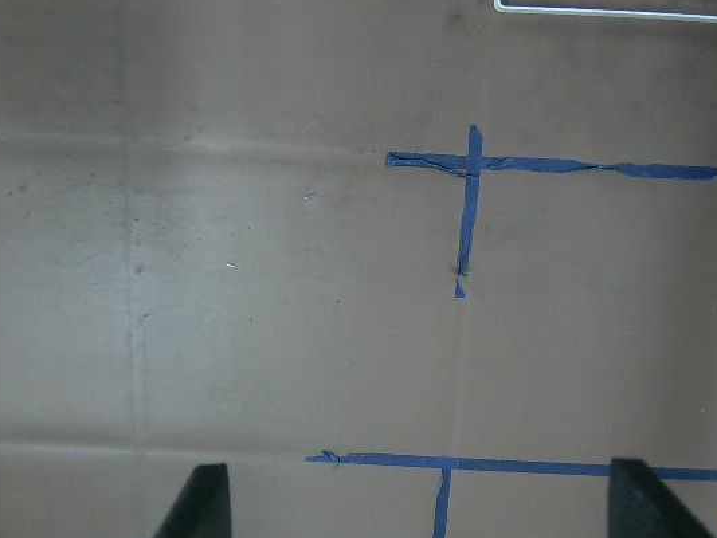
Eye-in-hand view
point column 120, row 223 observed depth: 46.7 cm
depth of point column 51, row 79: 44.2 cm
camera range to point column 659, row 303: 47.2 cm
